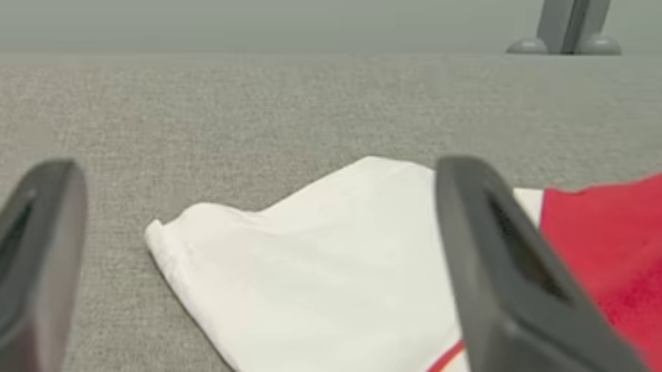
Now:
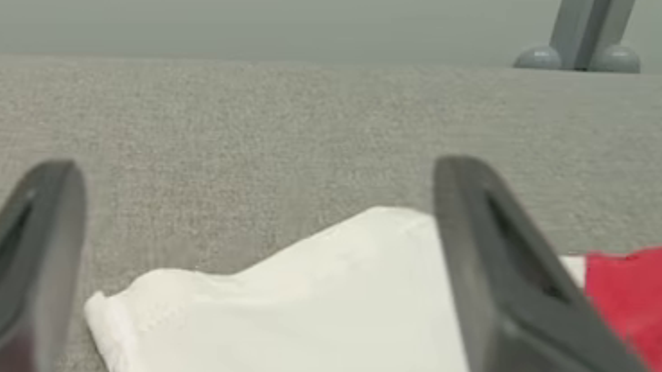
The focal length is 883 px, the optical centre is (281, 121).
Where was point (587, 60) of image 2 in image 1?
[572, 46]
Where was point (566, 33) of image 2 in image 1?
[550, 23]
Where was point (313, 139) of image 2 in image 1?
[321, 112]
